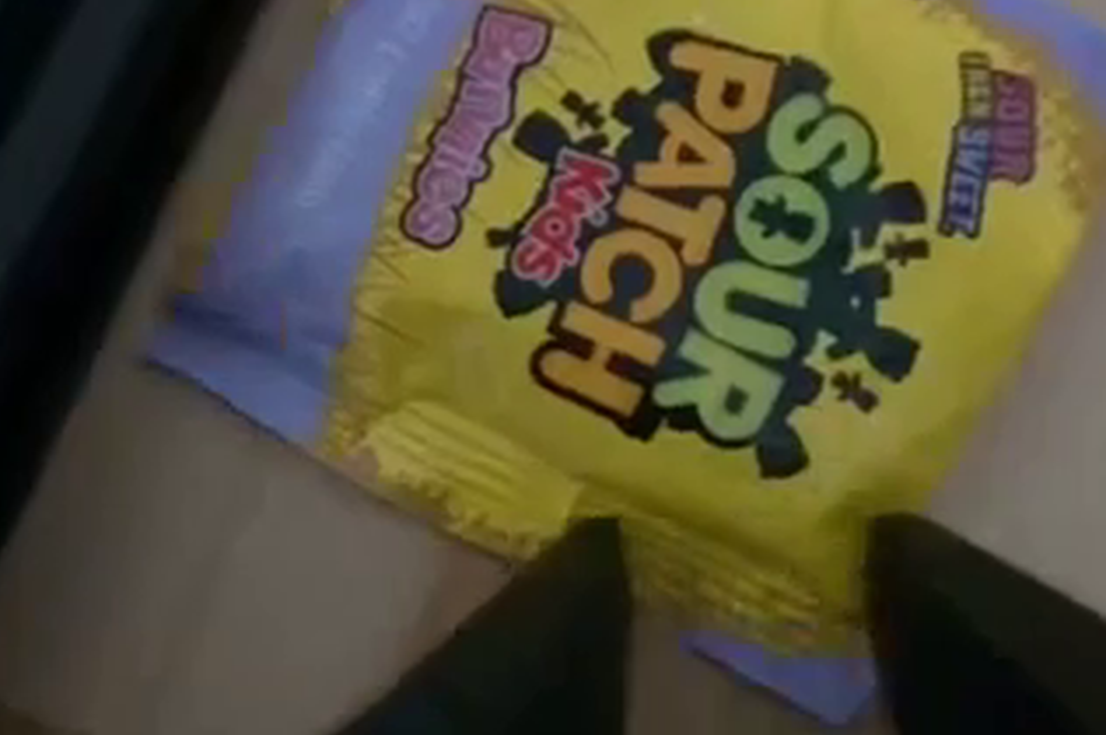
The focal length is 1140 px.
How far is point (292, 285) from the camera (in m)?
0.103
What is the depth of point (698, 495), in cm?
9.9
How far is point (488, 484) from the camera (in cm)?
10.0
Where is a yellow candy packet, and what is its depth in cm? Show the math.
Location: (649, 243)
Endpoints: (326, 30), (999, 383)
Apparent span = sqrt((999 - 326)**2 + (383 - 30)**2) = 760 px
Physical span ~ 7.2 cm
Distance = focal length * physical span / apparent span = 1140 * 7.2 / 760 = 10.8 cm
